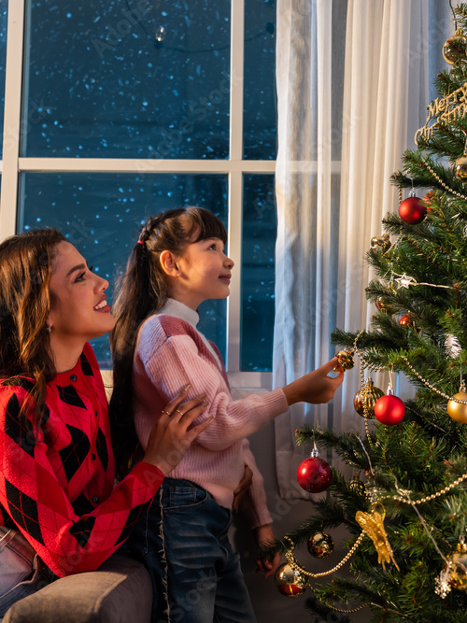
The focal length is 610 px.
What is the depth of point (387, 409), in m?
1.15
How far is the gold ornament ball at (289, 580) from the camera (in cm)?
136.8
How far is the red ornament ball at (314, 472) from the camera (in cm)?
130.0
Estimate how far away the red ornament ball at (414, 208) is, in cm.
128.5
